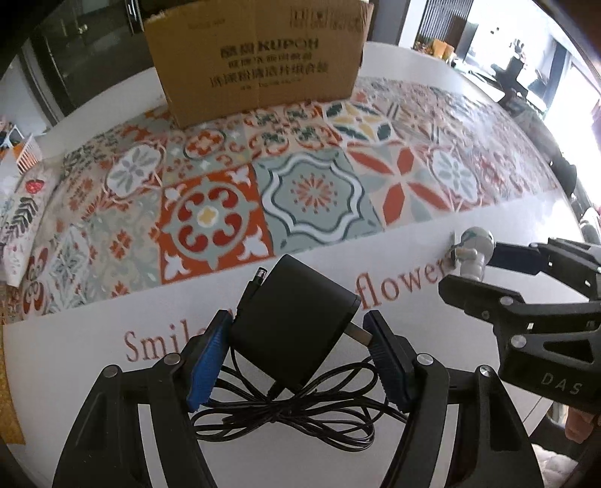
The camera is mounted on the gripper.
A gripper closing on the black adapter needs an opening of about 1.7 inches.
The z-distance from the camera to the black adapter is 3.7 inches.
